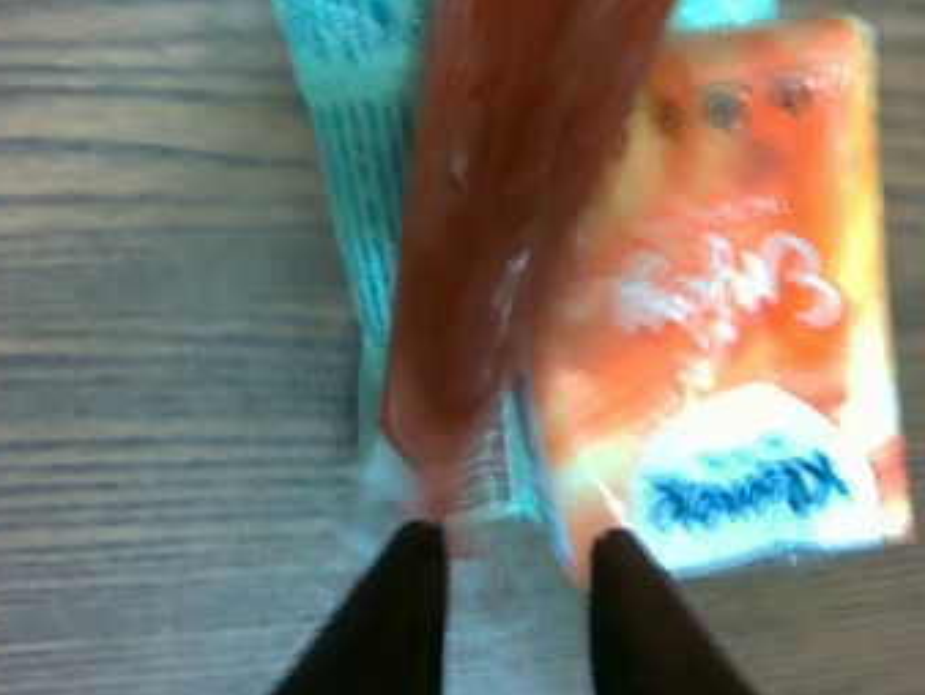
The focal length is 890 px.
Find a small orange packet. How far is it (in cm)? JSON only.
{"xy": [712, 387], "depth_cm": 12.3}
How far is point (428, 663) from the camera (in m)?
0.09
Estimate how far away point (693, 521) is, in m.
0.13
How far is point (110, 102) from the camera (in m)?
0.15
